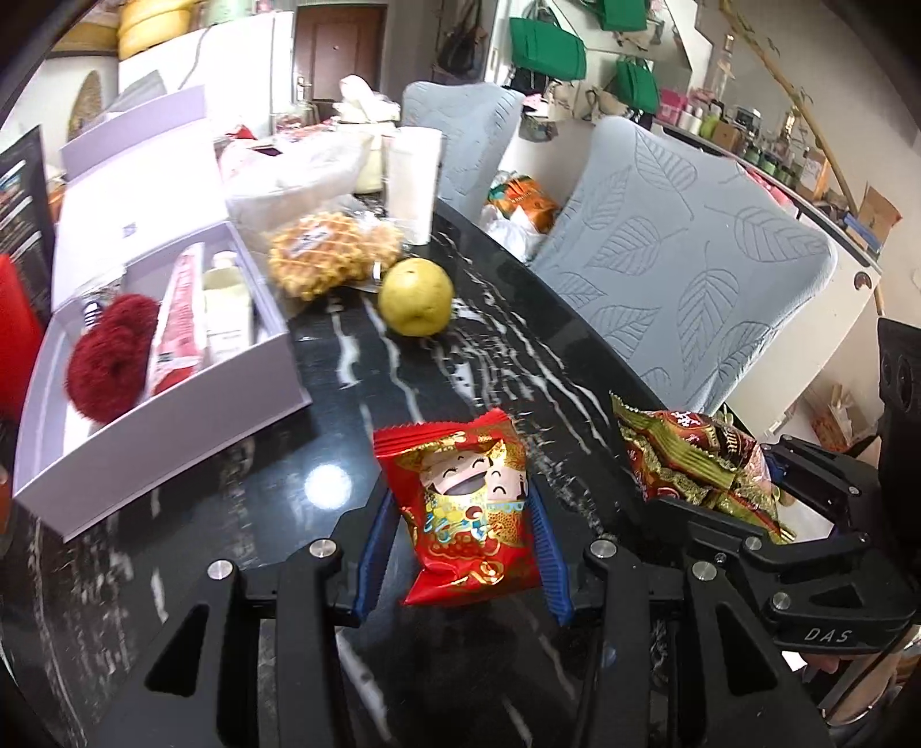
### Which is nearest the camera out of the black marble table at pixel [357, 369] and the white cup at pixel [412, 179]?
the black marble table

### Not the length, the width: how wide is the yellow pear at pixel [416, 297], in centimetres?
5.2 cm

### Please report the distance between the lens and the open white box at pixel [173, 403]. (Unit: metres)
0.138 m

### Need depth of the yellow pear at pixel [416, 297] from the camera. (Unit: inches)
8.9 in

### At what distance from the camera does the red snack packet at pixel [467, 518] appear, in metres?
0.097 m

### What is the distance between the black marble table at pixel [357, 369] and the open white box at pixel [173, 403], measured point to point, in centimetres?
12.6 cm

